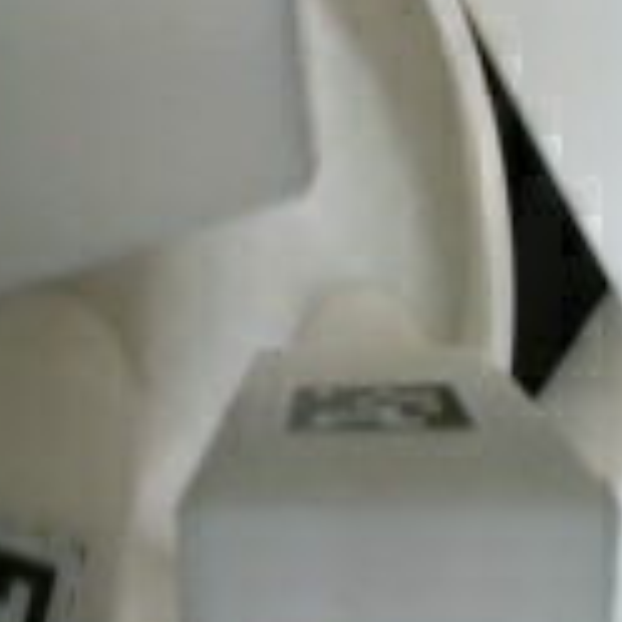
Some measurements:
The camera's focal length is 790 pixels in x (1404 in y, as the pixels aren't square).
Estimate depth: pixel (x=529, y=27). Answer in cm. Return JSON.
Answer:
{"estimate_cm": 11.7}
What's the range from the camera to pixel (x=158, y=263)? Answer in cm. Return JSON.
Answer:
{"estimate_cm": 14.3}
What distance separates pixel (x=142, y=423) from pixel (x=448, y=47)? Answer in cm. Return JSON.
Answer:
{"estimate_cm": 6.9}
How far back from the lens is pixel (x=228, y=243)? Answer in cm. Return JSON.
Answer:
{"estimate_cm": 14.3}
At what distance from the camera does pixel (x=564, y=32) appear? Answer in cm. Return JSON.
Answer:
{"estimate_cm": 11.8}
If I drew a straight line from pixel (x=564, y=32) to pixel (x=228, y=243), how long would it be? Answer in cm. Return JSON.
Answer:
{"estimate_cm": 6.1}
